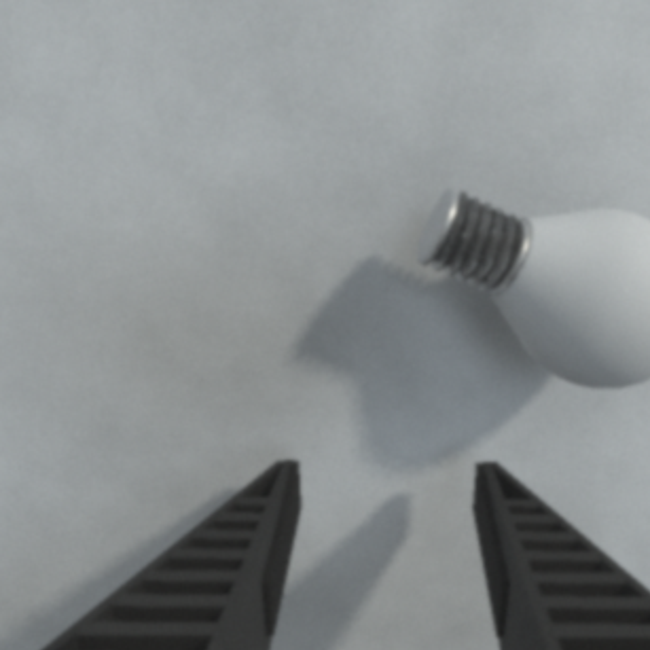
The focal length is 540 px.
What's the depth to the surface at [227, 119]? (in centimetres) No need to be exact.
10 centimetres from the camera.

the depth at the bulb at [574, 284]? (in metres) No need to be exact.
Close to 0.08 metres.

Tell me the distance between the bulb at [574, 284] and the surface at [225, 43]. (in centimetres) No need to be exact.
They're about 7 centimetres apart.

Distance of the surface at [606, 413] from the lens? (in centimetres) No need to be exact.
11 centimetres or so.

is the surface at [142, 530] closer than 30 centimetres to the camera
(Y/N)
Y.

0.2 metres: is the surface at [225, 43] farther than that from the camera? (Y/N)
N.

